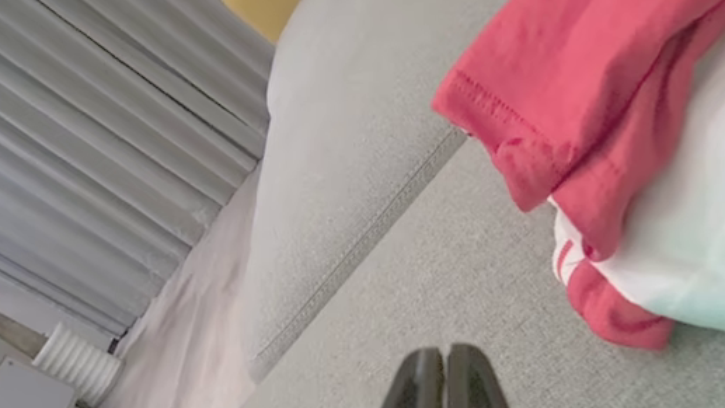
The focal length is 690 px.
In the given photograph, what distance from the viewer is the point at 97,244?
3.856 meters

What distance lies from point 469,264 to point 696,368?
0.136 m

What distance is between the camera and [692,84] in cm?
17.8

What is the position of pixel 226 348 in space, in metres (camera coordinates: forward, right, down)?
(2.074, -0.404, 0.432)

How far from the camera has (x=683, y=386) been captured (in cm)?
16.5

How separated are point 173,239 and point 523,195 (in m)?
3.830

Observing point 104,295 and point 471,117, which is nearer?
point 471,117

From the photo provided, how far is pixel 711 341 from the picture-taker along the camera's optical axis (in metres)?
0.167

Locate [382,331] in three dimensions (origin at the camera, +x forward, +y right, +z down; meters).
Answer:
(0.323, 0.009, 0.060)

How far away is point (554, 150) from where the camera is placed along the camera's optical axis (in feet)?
0.614

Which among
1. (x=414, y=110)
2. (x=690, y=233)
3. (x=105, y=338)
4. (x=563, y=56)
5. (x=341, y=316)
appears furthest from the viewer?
(x=105, y=338)

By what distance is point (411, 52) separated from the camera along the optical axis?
0.722 metres

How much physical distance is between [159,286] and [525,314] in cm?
391.8

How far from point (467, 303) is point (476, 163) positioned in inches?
4.77

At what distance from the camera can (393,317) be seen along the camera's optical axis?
0.324 metres

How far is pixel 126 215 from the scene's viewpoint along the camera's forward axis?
381.7 cm

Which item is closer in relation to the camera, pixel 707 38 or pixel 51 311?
pixel 707 38

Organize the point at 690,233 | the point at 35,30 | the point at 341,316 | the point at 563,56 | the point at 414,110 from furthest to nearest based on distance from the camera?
the point at 35,30 → the point at 414,110 → the point at 341,316 → the point at 563,56 → the point at 690,233

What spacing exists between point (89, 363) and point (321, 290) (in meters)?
3.003

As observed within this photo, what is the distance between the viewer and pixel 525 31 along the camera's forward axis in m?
0.244

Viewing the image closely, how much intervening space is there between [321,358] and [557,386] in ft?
0.623

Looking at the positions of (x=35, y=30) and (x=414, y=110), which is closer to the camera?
(x=414, y=110)

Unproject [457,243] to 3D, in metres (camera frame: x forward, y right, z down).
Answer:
(0.320, 0.044, 0.018)
